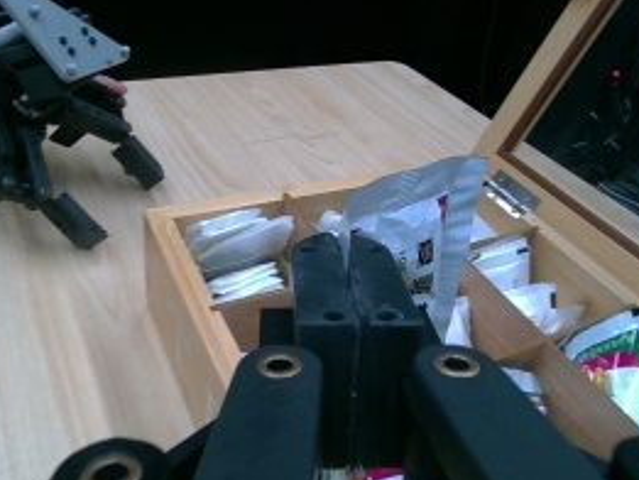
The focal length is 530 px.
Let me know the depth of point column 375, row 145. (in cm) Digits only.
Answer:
53.5
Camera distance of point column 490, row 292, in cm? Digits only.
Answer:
28.0
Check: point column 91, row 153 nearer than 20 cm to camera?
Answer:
no
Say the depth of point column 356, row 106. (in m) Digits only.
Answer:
0.599
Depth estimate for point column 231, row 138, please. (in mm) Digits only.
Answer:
497
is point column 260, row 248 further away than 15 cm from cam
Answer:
yes
